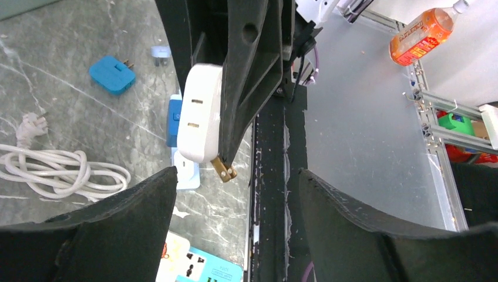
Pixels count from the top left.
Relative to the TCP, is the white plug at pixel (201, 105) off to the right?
no
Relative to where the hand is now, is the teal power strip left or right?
left
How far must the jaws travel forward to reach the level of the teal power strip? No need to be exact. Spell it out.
eleven millimetres
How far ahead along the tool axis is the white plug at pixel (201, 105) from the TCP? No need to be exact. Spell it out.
eighteen millimetres
